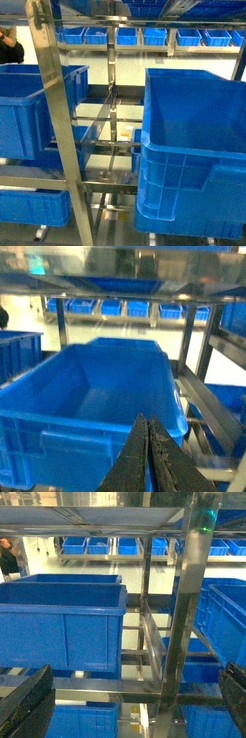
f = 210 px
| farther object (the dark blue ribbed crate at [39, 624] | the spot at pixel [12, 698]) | The dark blue ribbed crate at [39, 624]. |
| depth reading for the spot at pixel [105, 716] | 0.710m. |
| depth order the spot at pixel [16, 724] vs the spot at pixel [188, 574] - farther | The spot at pixel [188, 574]. |
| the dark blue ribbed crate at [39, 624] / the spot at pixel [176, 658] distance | 0.315m. |
